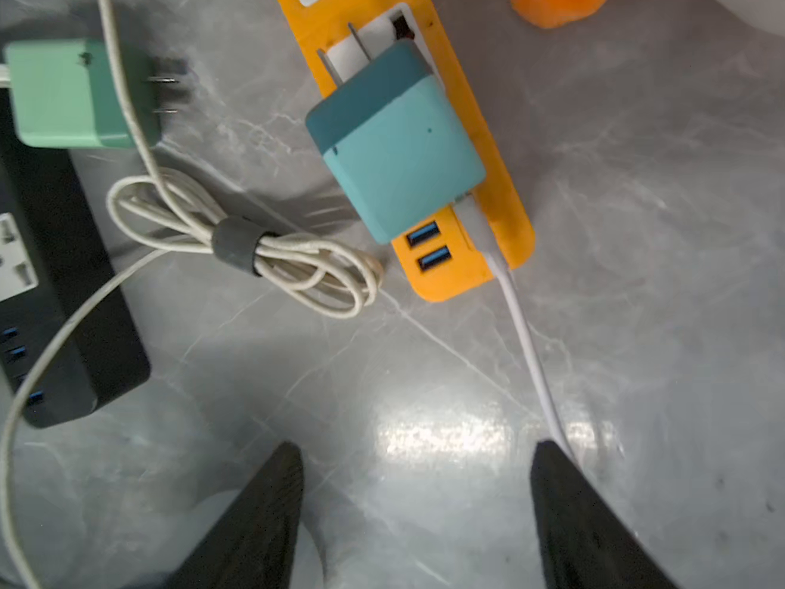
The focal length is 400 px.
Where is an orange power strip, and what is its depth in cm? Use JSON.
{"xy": [452, 282], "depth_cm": 14.9}
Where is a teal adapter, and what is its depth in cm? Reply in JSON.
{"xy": [397, 146], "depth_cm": 11.9}
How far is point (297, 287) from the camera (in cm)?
16.9
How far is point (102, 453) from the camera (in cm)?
23.3
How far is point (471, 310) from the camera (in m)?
0.18
